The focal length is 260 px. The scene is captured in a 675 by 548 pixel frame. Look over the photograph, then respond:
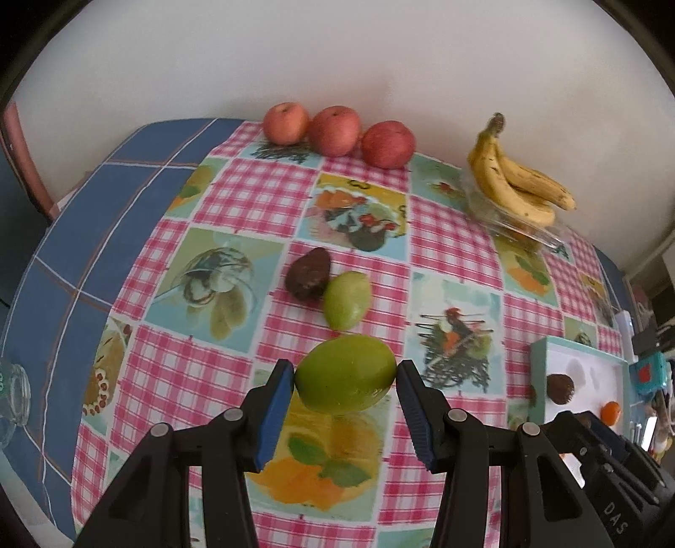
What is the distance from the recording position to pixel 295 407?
0.189 m

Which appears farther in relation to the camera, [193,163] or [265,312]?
[193,163]

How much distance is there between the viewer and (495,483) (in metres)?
0.172

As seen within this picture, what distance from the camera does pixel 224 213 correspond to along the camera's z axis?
259 millimetres

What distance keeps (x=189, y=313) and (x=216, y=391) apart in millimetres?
75

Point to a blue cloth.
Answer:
(85, 236)

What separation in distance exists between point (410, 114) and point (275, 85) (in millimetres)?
229

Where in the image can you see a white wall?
(338,55)

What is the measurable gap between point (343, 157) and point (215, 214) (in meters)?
0.203

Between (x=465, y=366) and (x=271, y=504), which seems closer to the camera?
(x=271, y=504)

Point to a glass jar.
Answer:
(13, 392)

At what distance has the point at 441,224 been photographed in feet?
0.986

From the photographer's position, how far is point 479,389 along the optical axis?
8.51 inches

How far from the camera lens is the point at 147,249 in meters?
0.227

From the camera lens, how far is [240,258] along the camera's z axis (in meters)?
0.239

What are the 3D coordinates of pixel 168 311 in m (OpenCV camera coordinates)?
(-0.162, 0.014, 0.203)

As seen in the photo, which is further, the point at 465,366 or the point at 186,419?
the point at 465,366

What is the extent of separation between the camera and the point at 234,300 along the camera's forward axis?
0.220 meters

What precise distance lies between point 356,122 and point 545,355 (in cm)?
37.4

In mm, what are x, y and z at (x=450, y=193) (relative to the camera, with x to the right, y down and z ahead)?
(165, -156, 346)
